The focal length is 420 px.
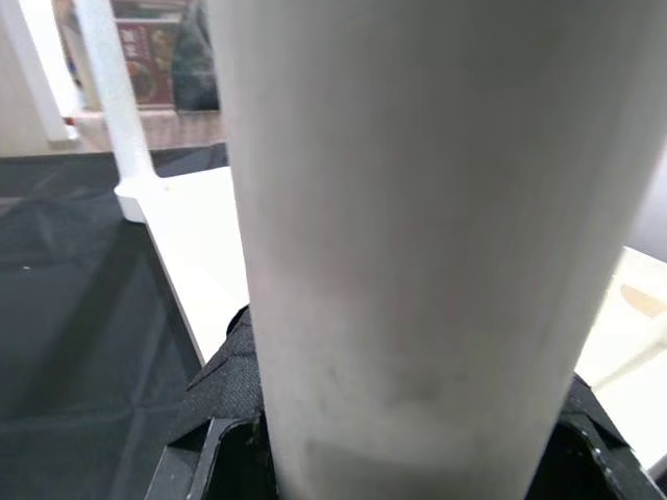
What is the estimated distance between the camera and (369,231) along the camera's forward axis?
0.044 metres

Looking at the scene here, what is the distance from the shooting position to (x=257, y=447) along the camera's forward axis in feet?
0.203

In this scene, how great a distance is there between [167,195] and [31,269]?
0.152 m

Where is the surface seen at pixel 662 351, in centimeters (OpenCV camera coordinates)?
(21.5, 6.9, 27.2)

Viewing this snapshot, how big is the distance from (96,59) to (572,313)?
49.2cm

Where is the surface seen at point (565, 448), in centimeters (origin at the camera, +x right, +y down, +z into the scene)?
(3.6, 3.2, 6.5)

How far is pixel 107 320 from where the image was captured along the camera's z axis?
35.5 centimetres

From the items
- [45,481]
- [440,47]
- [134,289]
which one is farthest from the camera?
[134,289]

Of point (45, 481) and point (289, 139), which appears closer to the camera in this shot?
point (289, 139)

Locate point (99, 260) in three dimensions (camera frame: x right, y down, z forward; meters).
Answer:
(-0.239, 0.016, 0.436)

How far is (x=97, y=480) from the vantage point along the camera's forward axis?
238 mm

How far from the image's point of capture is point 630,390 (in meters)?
0.250

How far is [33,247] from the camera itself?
462mm

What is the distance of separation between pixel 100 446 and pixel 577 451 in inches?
10.89

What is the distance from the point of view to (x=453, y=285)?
4.6 centimetres

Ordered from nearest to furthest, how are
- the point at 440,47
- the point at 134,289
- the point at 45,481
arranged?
1. the point at 440,47
2. the point at 45,481
3. the point at 134,289

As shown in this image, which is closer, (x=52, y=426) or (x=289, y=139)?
(x=289, y=139)

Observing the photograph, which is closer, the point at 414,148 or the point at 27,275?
the point at 414,148

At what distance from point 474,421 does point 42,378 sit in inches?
13.43

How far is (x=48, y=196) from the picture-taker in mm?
582

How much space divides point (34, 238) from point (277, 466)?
20.97 inches

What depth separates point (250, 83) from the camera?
44 mm

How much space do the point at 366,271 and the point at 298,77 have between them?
21 millimetres
